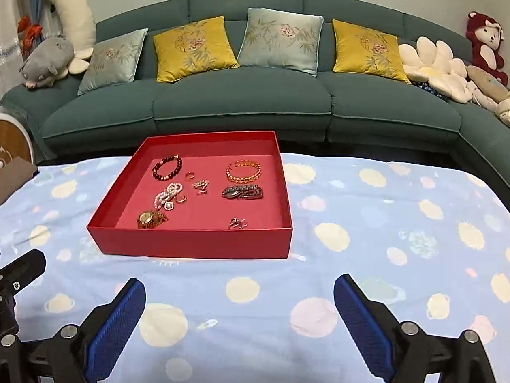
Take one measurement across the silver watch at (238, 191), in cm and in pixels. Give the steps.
Real span ≈ 5.8 cm
Endpoints: (222, 192), (262, 191)
Span in pixels = √((262 - 222)² + (192 - 191)²) = 40 px
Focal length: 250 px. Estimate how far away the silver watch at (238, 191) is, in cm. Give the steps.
Distance = focal length · real span / span in pixels = 250 · 5.8 / 40 = 36.2 cm
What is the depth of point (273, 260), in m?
0.27
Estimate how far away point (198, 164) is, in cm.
43.8
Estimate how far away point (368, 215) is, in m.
0.32
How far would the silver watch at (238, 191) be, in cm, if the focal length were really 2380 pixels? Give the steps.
Distance = focal length · real span / span in pixels = 2380 · 5.8 / 40 = 345.1 cm
